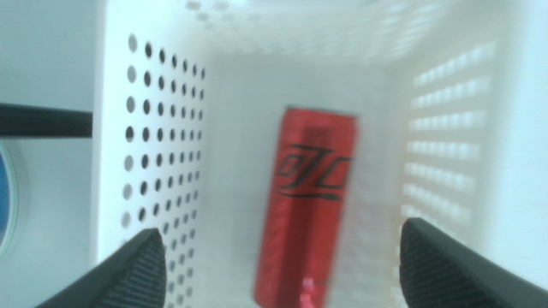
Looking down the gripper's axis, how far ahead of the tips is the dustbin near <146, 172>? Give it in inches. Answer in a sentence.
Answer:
The dustbin near <146, 172> lies ahead of the gripper tips, along the gripper axis, by 3.5 inches.
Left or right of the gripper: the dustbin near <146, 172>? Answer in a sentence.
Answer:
To grasp the dustbin near <146, 172>, the jaws have to slide left.
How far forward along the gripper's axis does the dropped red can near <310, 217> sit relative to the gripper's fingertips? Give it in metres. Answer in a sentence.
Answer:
Only counting the approach direction, the dropped red can near <310, 217> is forward of the fingertip plane by 0.094 metres.
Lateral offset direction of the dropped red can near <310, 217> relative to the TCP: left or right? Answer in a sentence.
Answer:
Measured against the claw, the dropped red can near <310, 217> lies right.
